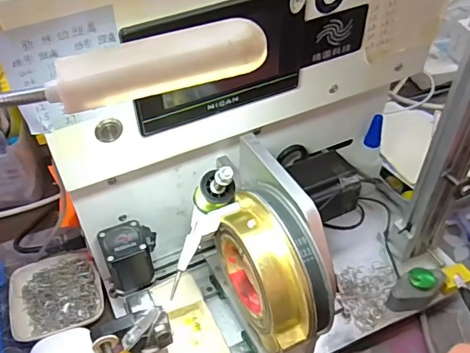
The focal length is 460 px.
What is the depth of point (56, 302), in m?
0.50
